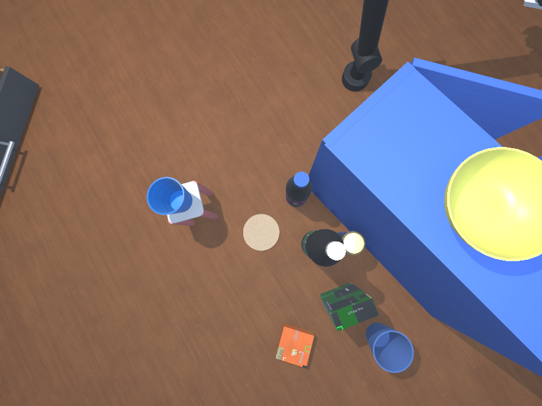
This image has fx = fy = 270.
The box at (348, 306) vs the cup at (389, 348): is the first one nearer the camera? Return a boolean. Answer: true
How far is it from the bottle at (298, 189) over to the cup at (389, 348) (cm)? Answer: about 47.2 centimetres
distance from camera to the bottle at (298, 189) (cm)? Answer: about 55.2 centimetres
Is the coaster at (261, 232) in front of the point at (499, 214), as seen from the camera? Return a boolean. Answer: false
